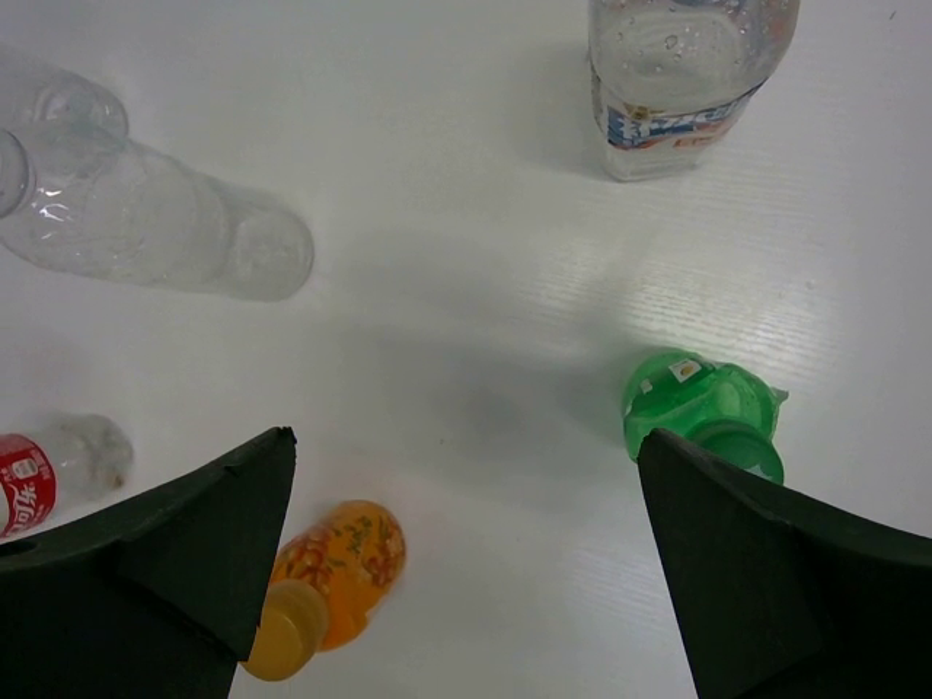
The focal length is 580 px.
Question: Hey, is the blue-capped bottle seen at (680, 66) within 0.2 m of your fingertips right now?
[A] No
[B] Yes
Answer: [B]

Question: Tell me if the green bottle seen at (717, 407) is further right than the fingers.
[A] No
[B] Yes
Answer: [B]

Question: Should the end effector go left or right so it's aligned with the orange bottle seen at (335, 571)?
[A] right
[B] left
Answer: [B]

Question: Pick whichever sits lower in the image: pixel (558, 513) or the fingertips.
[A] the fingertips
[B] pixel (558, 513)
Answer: [B]

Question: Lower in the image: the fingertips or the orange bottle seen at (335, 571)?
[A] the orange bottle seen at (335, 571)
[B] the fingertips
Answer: [A]

